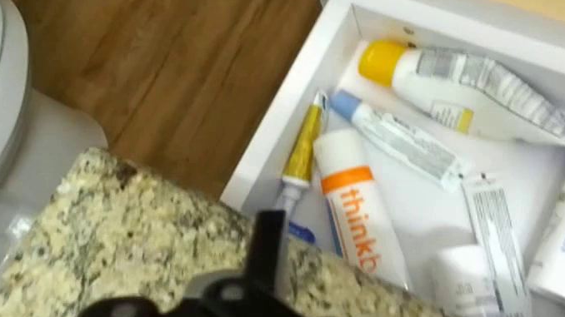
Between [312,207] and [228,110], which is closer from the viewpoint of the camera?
[312,207]

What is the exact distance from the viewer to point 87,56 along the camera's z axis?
1.385 metres

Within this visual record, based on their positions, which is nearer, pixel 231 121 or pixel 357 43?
pixel 357 43

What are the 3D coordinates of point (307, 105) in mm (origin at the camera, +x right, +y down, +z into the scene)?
(20, -42, 479)

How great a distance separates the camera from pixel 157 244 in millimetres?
323

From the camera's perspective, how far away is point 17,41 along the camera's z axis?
94.3cm

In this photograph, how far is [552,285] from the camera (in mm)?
360

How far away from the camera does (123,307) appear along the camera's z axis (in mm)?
109

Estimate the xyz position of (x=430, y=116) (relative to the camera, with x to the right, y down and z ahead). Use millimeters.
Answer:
(116, -33, 469)

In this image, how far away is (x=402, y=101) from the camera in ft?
1.611

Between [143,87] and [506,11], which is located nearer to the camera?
[506,11]

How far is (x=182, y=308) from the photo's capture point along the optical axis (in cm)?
12.1

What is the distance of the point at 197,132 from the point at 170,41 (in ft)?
0.757

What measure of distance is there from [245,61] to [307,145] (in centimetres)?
82.8

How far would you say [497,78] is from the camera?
423mm

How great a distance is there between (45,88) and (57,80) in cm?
3.1

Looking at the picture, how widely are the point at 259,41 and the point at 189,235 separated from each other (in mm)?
994

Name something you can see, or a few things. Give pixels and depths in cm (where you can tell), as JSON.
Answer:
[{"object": "plainer tube", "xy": [499, 244]}, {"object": "blue-capped tube", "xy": [405, 144], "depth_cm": 45.5}]
